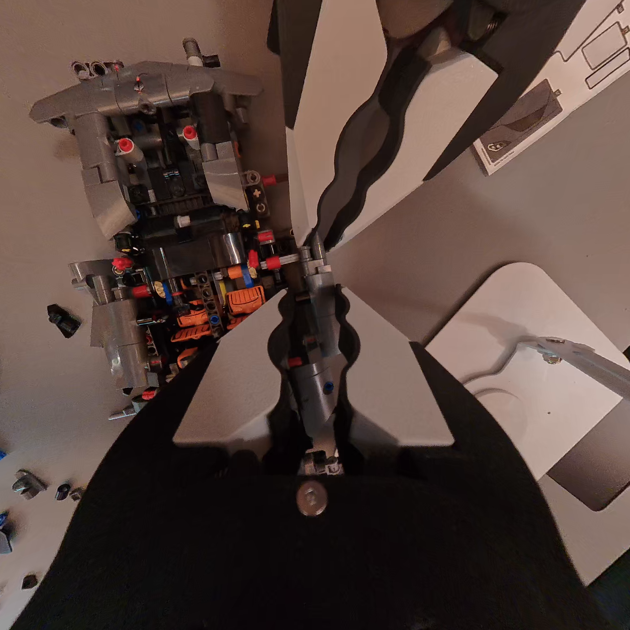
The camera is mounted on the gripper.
Input: I'm wondering how far the point at (579,450) is from the instruction booklet located at (545,102). Answer in cm. Round it. Digits only.
Output: 28
Input: Next, the distance between the point at (102,243) and the point at (357,22). Answer in cm. Round it. Digits only.
Output: 18
Input: What distance is the point at (579,450) from the camera at? Answer in cm. Round it. Digits only.
Output: 24
